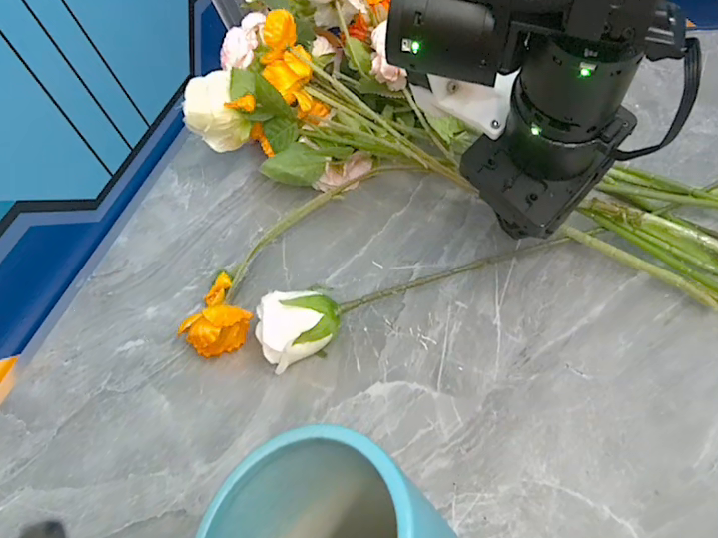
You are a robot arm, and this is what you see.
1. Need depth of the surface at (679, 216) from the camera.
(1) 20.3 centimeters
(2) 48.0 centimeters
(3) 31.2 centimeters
(2)
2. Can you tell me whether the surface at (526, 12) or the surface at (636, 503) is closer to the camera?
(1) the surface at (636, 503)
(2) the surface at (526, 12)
(2)
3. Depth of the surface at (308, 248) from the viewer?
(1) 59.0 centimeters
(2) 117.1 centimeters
(1)
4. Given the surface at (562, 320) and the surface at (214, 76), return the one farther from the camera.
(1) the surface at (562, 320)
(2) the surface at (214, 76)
(2)
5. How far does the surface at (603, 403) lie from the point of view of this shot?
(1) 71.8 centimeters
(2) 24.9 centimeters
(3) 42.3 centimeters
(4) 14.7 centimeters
(3)
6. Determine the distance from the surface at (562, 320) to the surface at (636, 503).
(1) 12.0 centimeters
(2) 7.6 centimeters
(1)
